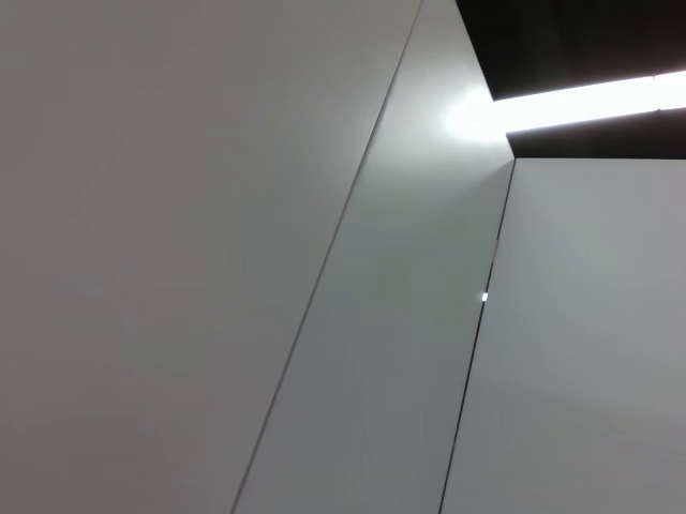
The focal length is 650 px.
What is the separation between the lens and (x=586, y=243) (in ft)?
3.324

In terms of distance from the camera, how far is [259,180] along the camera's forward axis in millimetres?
528

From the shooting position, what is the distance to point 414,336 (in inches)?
31.89

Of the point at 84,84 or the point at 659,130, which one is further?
the point at 659,130

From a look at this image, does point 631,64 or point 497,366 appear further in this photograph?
point 631,64

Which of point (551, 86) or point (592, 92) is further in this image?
point (551, 86)

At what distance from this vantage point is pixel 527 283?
1.029 m

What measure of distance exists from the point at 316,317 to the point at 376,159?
198 mm

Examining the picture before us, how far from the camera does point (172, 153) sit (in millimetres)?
446

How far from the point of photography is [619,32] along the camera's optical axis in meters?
2.366

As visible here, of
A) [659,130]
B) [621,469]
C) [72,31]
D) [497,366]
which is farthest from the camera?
[659,130]

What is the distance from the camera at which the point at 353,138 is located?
2.148 feet

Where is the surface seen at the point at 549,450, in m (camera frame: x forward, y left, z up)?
(0.875, -0.283, -0.253)

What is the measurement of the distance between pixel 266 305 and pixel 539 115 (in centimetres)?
228.7

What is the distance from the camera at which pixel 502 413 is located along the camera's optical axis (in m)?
0.935

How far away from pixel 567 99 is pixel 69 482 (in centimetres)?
241.1

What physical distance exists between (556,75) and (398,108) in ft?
7.264

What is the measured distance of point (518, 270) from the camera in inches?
41.32

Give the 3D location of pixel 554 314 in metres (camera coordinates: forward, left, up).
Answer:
(0.977, -0.325, -0.081)

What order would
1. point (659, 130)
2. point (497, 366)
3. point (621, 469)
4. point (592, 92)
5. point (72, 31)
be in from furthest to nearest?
point (659, 130) > point (592, 92) > point (497, 366) > point (621, 469) > point (72, 31)

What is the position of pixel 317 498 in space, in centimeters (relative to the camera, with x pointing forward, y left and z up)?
(62.4, 1.7, -22.7)

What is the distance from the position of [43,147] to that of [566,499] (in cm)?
74.6

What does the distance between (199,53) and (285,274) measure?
195mm
